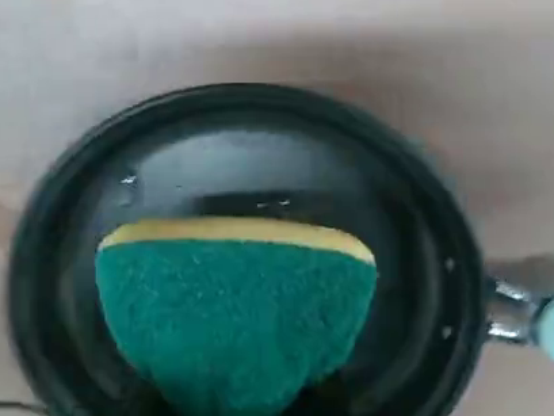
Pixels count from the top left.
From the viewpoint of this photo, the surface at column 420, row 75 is 0.174 m away.
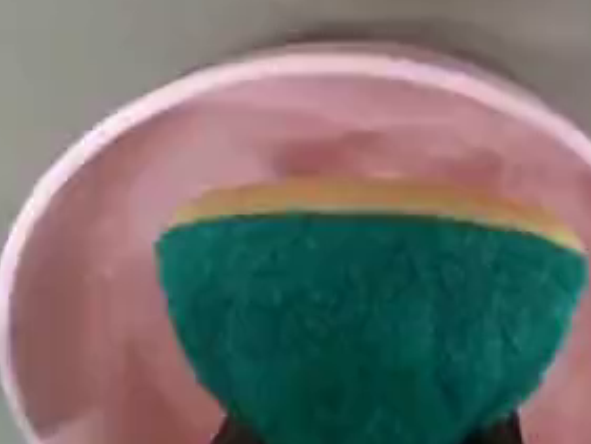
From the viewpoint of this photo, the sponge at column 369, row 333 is 0.120 m away.
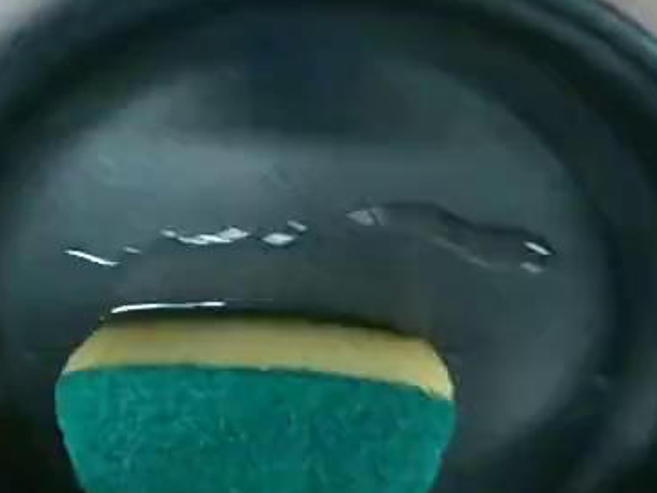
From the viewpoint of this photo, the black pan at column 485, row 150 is 0.129 m away.
